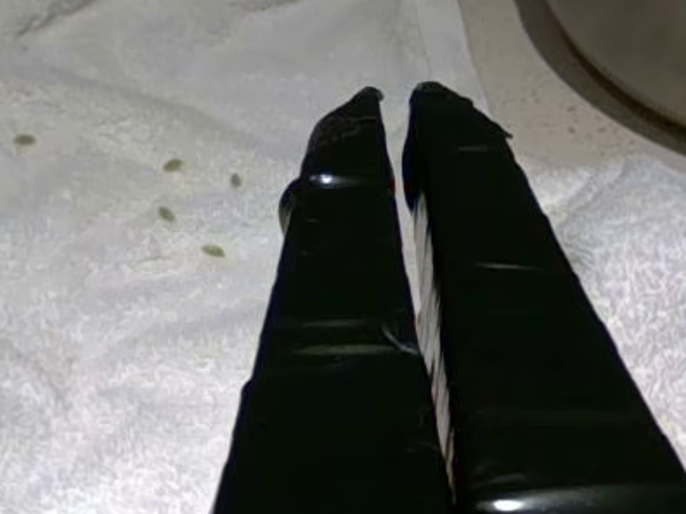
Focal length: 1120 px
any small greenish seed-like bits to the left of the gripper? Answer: Yes, a few of them
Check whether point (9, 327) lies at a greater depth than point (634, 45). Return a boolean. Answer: False
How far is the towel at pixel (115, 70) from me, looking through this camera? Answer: 463mm.
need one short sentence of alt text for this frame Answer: Two black gripper fingers reach over white cloth with a few small green seed-like pieces on it.
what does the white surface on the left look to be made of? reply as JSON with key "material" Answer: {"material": "fabric"}
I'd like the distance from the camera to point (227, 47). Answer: 478mm.
